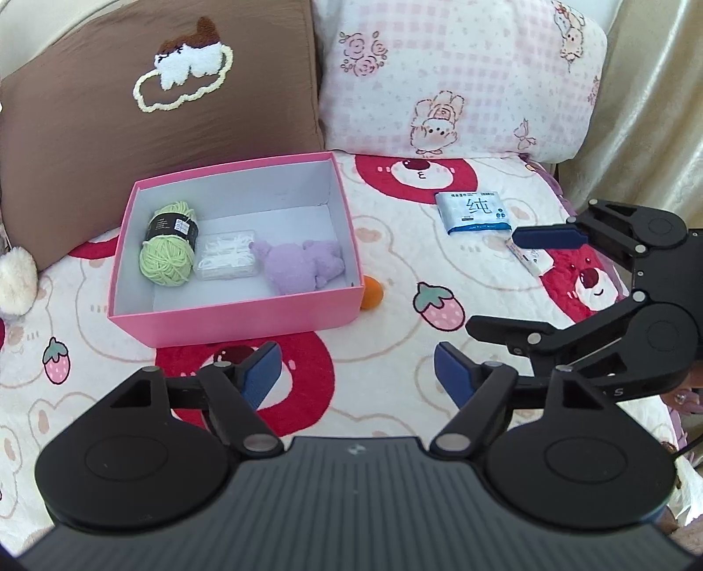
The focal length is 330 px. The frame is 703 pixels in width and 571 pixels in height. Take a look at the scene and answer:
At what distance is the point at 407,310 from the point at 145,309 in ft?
1.150

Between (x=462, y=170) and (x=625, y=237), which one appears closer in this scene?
(x=625, y=237)

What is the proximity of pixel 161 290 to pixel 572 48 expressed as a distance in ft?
2.754

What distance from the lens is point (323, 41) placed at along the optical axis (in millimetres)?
427

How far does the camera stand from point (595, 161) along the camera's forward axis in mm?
700

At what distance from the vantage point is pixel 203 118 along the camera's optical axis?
0.387m

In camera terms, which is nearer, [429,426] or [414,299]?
[429,426]

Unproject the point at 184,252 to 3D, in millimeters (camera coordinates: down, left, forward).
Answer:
(-23, 217, 381)

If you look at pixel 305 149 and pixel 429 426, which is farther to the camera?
pixel 305 149

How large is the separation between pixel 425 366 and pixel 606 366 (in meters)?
0.290

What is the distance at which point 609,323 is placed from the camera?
120mm

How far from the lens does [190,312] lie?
295 mm

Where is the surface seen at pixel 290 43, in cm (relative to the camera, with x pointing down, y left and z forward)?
(-31.4, 8.8, 36.8)

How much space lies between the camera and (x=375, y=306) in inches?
16.53

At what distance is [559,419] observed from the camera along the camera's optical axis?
6.0cm

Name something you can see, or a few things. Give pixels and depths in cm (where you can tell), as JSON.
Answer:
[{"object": "small orange ball", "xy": [372, 293]}, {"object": "brown pillow", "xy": [145, 106], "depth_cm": 34.6}, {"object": "green yarn ball", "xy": [169, 253], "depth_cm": 36.4}, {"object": "small white wrapper", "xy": [530, 259], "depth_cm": 46.3}, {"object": "blanket", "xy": [396, 352], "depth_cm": 39.6}, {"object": "purple plush", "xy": [301, 268], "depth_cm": 40.4}]

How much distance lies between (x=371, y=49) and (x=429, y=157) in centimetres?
23.8

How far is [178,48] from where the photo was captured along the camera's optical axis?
0.318 m
